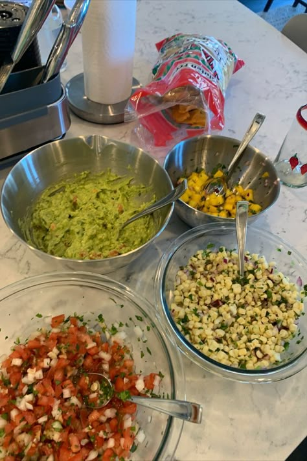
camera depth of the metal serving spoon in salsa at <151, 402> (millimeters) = 704
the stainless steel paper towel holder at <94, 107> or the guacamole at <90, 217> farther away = stainless steel paper towel holder
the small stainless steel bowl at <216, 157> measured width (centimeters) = 23
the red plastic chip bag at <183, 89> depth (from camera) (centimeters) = 106
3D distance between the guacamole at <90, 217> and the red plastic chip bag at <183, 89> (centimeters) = 35
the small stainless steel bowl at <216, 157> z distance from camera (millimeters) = 1033
